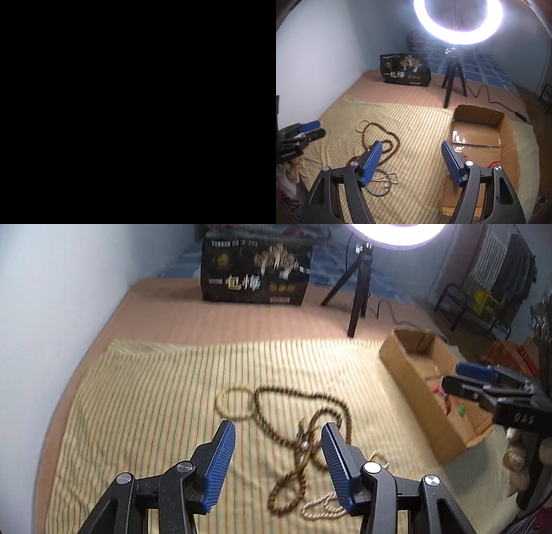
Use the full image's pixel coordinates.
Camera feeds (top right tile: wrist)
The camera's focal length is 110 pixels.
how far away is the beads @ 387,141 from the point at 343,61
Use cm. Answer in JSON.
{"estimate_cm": 52.8}

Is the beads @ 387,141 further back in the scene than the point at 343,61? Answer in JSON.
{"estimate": false}

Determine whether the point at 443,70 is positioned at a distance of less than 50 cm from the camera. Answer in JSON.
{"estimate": false}

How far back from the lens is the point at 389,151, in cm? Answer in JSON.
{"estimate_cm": 26.1}

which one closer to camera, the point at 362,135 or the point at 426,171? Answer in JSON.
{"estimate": "point at 426,171"}

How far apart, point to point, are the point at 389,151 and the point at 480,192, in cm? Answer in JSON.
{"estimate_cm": 25.1}

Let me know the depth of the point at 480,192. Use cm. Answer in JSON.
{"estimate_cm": 15.0}

